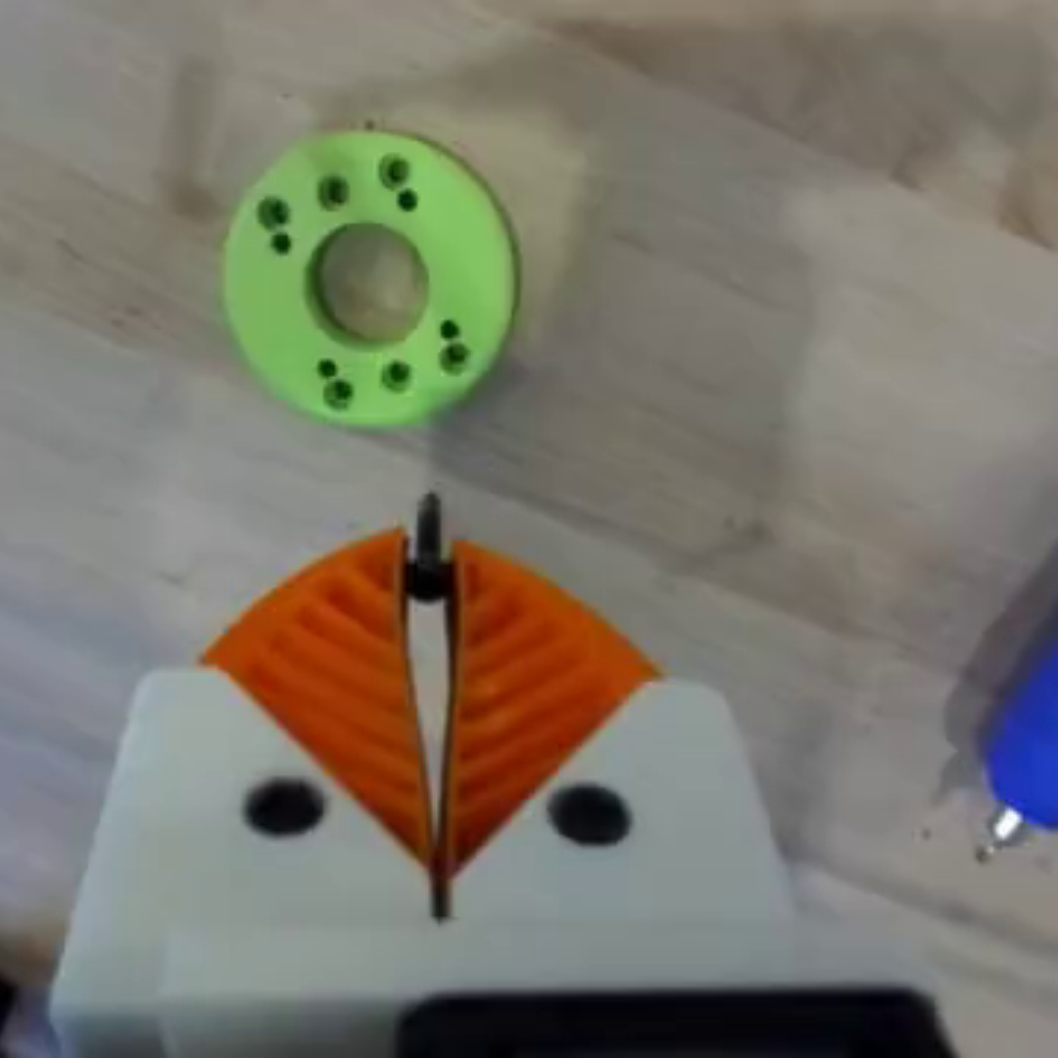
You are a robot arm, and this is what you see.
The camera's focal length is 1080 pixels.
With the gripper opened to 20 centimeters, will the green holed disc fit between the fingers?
Yep.
